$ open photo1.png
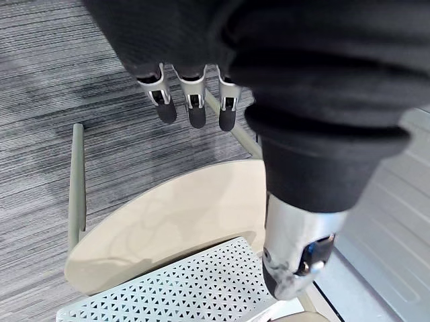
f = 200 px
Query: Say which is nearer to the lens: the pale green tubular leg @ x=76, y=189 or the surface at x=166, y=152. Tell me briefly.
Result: That would be the pale green tubular leg @ x=76, y=189.
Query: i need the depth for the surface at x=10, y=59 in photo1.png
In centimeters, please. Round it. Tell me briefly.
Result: Maybe 41 centimeters.
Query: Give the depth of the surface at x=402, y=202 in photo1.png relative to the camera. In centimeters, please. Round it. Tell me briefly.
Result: Depth: 38 centimeters.
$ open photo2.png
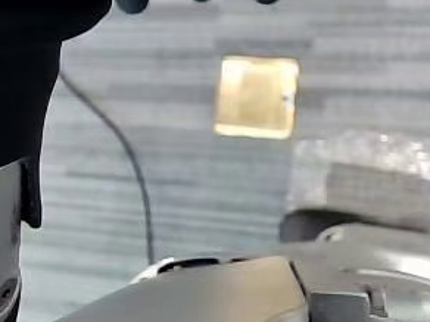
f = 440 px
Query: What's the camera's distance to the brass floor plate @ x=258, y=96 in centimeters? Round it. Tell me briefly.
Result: Somewhere near 61 centimeters.
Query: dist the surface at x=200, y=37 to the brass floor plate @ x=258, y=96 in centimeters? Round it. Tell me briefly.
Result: Around 13 centimeters, point to point.
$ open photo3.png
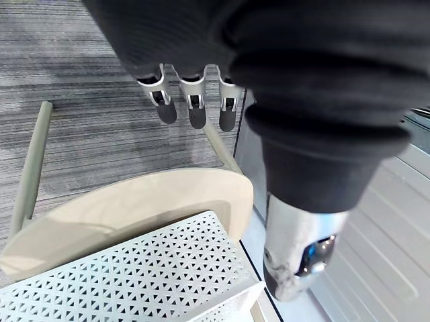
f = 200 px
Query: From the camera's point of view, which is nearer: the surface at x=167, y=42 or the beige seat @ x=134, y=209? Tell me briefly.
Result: I'd say the surface at x=167, y=42.
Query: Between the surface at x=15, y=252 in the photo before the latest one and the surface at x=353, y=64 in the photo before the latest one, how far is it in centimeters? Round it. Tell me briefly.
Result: About 57 centimeters, straight-line.
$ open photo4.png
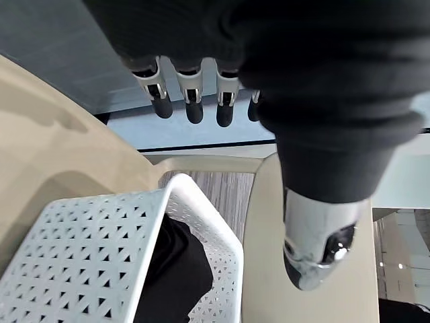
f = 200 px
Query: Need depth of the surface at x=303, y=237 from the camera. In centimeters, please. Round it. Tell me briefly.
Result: It's about 10 centimeters away.
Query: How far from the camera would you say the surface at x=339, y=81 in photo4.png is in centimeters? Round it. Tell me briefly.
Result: 4 centimeters, roughly.
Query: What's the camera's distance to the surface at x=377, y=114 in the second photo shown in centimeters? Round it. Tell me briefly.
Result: Somewhere near 56 centimeters.
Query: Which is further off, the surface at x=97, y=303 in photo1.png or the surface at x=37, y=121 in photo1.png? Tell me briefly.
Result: The surface at x=37, y=121 in photo1.png, it's more distant.
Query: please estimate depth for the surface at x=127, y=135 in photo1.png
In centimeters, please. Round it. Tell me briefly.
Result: Its depth is about 60 centimeters.
